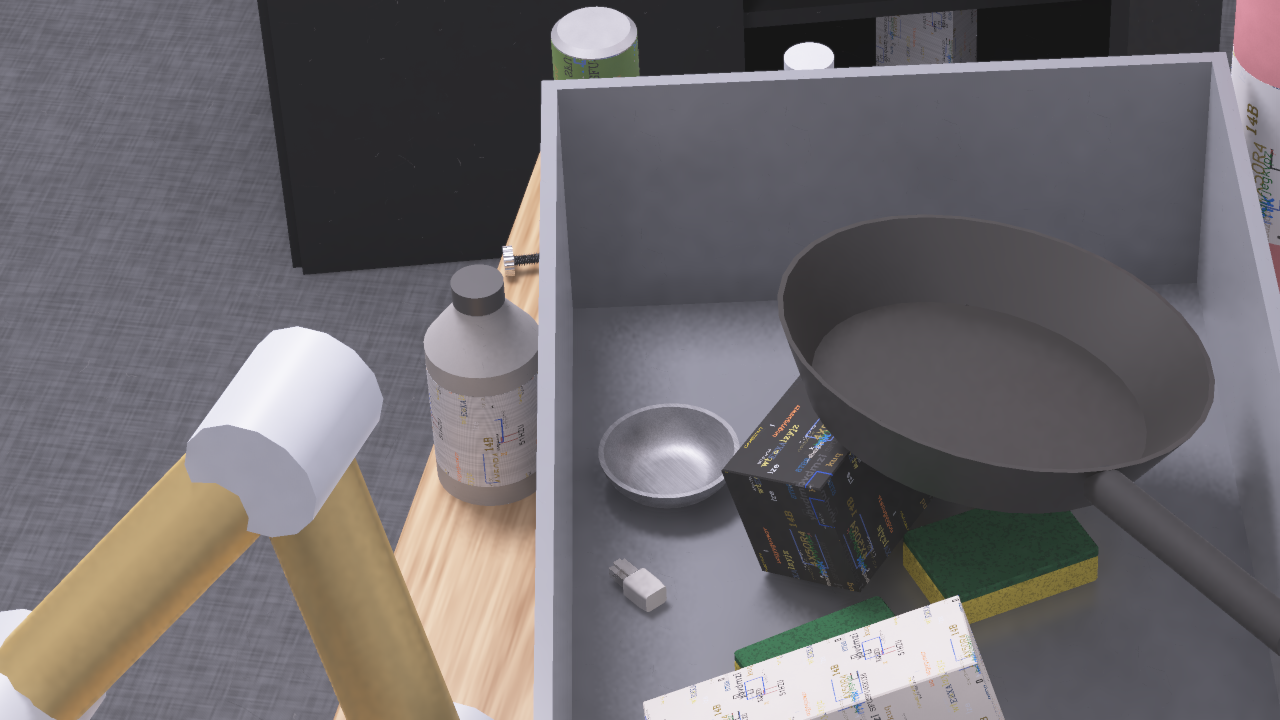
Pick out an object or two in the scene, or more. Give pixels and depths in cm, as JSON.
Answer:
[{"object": "bowl", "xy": [667, 454], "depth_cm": 218.3}, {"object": "sponge", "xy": [999, 559], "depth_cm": 207.3}]

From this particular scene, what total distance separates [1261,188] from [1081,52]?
131.2cm

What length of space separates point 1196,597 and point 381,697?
527 millimetres

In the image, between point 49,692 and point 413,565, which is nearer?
point 49,692

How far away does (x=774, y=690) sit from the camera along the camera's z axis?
184.1 cm

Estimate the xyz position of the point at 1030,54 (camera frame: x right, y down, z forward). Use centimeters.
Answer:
(36.8, -28.8, 353.1)

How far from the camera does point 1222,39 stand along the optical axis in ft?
11.691

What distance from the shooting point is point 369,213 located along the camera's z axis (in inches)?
130.34

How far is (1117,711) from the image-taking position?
2.016 meters

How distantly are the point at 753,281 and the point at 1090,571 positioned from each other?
1.033 feet

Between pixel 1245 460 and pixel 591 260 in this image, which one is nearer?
pixel 1245 460

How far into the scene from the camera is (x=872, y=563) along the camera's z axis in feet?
6.789

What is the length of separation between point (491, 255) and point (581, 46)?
108.4cm

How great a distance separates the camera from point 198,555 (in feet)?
5.634

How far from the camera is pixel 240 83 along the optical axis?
3.578 metres

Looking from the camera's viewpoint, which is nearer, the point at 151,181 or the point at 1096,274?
the point at 1096,274

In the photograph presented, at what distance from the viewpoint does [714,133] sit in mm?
2207

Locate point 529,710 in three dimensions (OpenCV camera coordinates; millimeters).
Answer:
(-60, 191, 2040)
